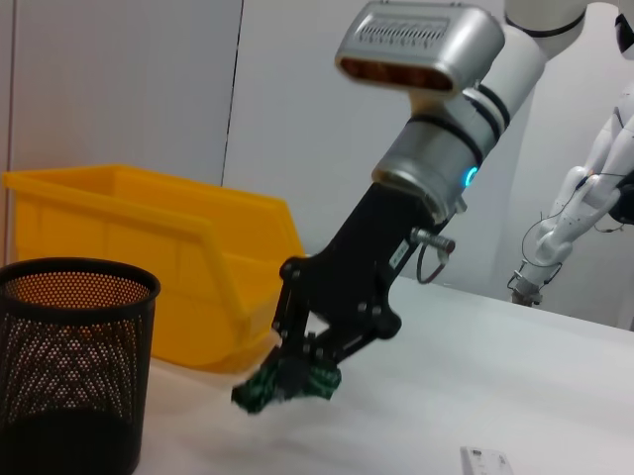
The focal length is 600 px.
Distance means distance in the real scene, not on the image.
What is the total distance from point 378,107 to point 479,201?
7.10 inches

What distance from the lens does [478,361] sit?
55.8cm

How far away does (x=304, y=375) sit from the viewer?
329 mm

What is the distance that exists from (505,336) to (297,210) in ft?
1.13

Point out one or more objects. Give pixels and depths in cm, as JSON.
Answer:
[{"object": "scrap", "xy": [286, 383], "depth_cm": 32.6}]

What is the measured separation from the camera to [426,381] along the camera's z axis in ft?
1.65

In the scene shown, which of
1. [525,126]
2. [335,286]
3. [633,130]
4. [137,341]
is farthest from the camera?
[633,130]

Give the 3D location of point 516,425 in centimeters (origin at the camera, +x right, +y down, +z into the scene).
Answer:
(15.4, 13.8, 45.4)

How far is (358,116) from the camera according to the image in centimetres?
80.5

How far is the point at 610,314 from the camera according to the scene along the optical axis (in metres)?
2.22

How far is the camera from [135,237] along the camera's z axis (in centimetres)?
44.3

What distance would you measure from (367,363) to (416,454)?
13.0 centimetres

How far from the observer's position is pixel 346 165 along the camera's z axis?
2.698ft

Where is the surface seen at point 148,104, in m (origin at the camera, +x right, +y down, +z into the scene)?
(-0.177, -0.148, 0.662)

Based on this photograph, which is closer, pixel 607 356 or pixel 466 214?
pixel 607 356

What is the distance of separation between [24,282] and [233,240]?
244 mm

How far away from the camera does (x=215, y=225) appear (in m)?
0.56

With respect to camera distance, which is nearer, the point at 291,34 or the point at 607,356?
the point at 607,356
